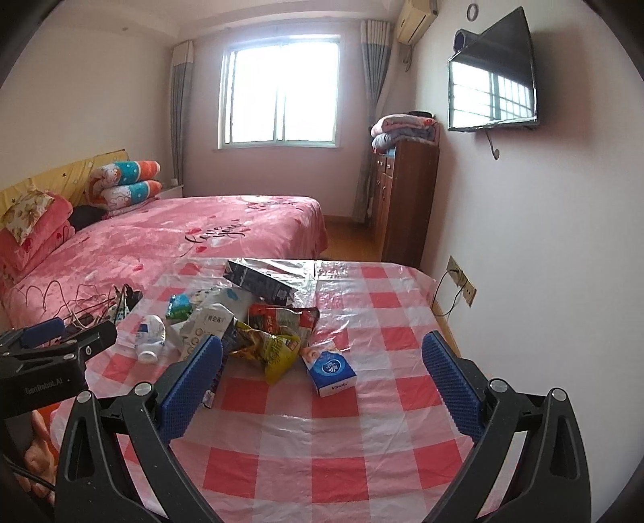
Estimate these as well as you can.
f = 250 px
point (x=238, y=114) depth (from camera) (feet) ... 8.0
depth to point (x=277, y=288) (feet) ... 1.3
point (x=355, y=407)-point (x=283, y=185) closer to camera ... point (x=355, y=407)
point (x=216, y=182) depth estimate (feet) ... 8.8
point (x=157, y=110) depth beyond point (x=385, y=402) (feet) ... 5.9
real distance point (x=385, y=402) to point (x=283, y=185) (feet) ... 8.8
